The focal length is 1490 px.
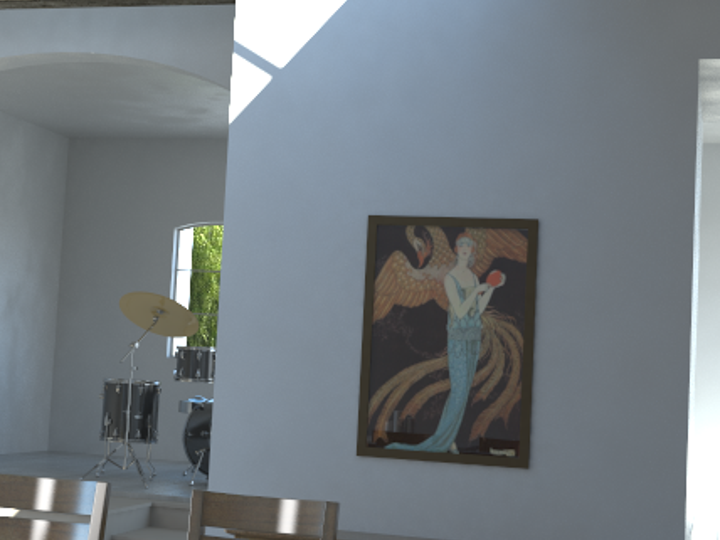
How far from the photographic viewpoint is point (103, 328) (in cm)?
1369

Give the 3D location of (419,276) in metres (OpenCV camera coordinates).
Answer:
(0.25, 0.03, 6.50)

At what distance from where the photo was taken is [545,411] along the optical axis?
634cm

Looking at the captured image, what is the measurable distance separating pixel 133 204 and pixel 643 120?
808 cm

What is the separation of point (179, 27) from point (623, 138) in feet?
9.57

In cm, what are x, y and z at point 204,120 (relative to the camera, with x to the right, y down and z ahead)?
(-132, -127, 1255)

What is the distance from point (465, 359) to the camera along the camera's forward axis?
6.43 meters

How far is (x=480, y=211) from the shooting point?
6463 millimetres

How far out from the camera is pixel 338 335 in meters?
6.56

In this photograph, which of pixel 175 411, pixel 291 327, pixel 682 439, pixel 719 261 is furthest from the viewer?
pixel 175 411

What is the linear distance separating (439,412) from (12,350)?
7344mm

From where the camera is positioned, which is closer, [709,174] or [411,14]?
[411,14]

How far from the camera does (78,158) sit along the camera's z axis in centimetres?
1389

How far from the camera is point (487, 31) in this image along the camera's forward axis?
652cm

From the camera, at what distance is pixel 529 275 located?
251 inches

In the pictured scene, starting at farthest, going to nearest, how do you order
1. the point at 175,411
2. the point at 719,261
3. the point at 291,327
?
the point at 175,411, the point at 719,261, the point at 291,327

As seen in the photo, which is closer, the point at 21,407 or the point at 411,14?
the point at 411,14

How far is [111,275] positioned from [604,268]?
8095mm

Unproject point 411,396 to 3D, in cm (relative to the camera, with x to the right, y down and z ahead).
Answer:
(22, 54, 647)

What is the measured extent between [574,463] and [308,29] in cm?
222

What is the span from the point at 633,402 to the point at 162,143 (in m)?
8.19

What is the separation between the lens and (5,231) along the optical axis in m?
12.7

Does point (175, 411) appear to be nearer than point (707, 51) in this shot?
No
